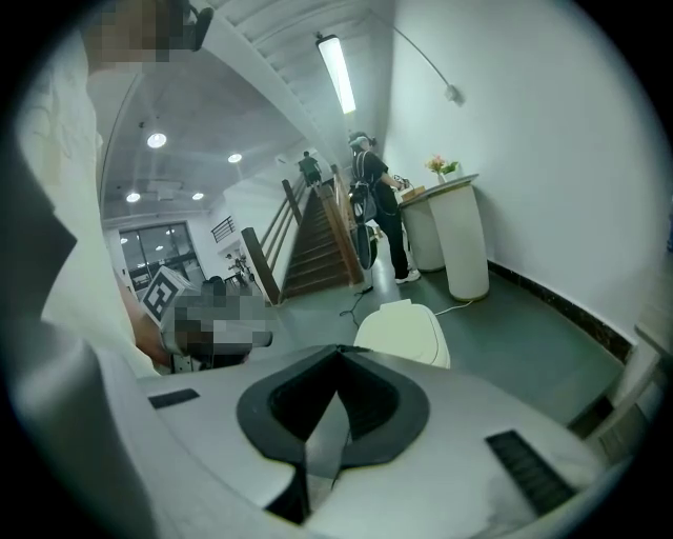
Operator: Which of these is closer to the viewer: the spot at pixel (317, 312) or the spot at pixel (382, 203)?
Robot: the spot at pixel (382, 203)
Operator: Camera-to-spot at pixel (345, 158) range? [meters]
Robot: about 3.96 meters
Operator: Depth ordering question: the spot at pixel (236, 218) in front of the spot at pixel (440, 255) relative to the camera? (yes/no)
Robot: no
